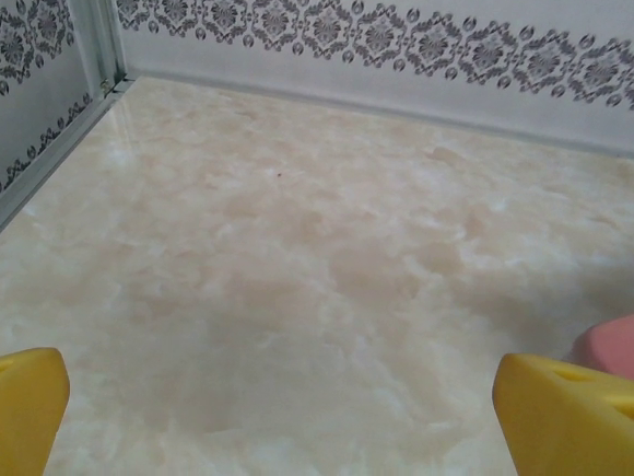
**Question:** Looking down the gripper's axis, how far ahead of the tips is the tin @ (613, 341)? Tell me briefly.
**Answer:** Approx. 95 millimetres.

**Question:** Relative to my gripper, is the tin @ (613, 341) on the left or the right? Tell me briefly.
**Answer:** Going by the photo, right.

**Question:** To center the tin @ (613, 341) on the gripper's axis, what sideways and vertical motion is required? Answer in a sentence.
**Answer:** Move 167 millimetres right and 77 millimetres down.

